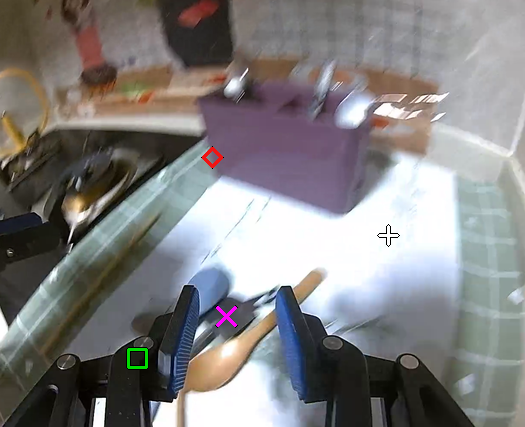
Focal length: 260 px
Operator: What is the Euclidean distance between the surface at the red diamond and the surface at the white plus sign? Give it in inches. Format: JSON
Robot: {"answer_in": 8.8}
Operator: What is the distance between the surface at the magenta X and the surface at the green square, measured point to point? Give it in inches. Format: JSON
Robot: {"answer_in": 5.7}
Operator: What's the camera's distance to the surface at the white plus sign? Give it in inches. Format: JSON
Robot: {"answer_in": 9.8}
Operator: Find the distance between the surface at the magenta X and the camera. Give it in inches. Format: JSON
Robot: {"answer_in": 8.0}
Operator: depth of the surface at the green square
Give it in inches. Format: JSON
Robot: {"answer_in": 2.5}
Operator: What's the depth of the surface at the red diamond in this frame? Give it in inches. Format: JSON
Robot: {"answer_in": 12.6}
